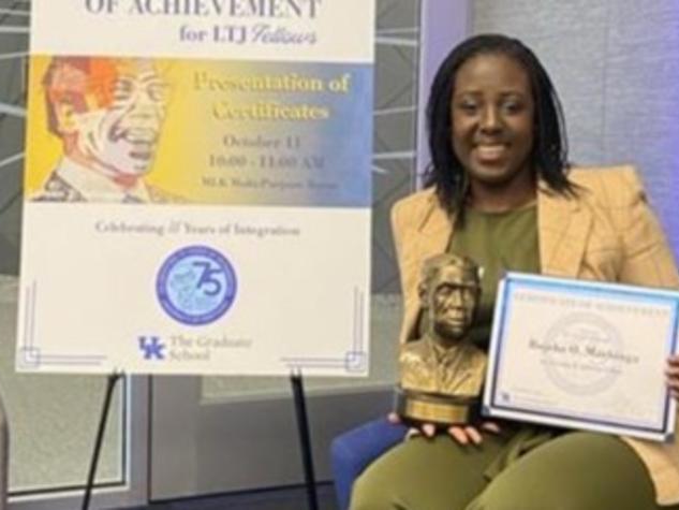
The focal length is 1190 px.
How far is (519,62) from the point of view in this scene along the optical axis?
2065 mm

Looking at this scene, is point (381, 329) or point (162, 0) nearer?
point (162, 0)

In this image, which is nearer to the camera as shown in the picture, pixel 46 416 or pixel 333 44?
pixel 333 44

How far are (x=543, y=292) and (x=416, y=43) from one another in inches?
70.5

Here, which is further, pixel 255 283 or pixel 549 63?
pixel 549 63

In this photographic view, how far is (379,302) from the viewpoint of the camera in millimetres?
3517

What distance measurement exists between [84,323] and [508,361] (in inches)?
34.9

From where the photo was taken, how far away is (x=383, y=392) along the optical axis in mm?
3620

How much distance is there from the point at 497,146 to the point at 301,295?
56 centimetres

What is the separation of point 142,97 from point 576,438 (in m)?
1.09

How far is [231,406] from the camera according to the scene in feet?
11.1

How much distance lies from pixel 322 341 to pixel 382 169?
1229 millimetres

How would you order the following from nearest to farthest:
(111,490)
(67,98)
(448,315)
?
(448,315) < (67,98) < (111,490)

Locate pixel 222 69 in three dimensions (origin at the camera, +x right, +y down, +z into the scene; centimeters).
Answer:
(-23, -37, 237)

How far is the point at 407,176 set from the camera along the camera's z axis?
3.57 meters

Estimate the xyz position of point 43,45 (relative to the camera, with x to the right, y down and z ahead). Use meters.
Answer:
(-0.58, -0.41, 2.31)

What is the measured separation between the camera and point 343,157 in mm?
2406

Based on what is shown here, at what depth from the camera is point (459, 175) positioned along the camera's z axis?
2.17 meters

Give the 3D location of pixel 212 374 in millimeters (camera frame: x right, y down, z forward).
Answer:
(-254, 239, 2381)

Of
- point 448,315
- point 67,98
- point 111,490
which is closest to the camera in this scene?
point 448,315

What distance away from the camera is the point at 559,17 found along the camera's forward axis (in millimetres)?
3496

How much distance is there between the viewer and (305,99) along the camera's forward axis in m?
2.39

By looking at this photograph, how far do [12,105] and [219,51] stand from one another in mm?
1054
